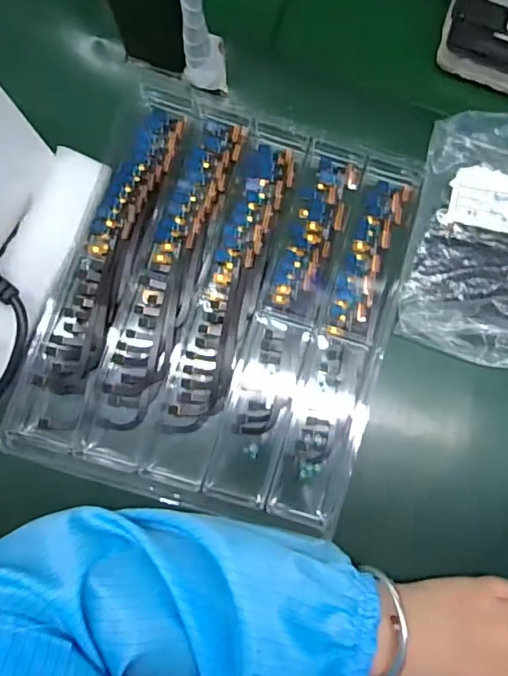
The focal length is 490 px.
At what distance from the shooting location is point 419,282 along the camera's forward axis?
33.5 cm

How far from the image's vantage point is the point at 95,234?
1.114 feet

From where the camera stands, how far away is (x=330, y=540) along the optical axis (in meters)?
0.308

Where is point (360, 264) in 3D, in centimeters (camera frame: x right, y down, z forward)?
(7.6, -5.2, 34.4)

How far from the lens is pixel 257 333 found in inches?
12.98

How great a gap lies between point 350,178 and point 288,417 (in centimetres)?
17.6

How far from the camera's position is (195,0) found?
0.965 ft

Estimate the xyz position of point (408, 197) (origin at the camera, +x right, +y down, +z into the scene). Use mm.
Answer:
(113, -102, 352)

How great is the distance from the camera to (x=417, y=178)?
344mm

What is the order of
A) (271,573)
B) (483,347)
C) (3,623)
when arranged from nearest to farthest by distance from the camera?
(3,623), (271,573), (483,347)

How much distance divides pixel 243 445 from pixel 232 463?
0.014 meters

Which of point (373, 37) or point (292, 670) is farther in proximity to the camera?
point (373, 37)

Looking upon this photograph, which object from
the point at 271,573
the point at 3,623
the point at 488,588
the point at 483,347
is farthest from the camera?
the point at 483,347

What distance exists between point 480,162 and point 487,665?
316mm

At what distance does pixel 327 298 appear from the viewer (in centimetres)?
33.9

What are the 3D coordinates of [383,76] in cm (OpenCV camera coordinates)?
(10.0, -20.1, 37.7)

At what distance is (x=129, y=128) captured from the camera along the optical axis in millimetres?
352

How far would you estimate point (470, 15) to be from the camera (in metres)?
0.353

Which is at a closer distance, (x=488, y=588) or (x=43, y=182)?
(x=488, y=588)

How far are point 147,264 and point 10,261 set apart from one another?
0.305 ft

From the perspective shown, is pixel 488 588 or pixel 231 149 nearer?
pixel 488 588

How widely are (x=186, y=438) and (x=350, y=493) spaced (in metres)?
0.114

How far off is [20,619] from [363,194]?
32.3 cm
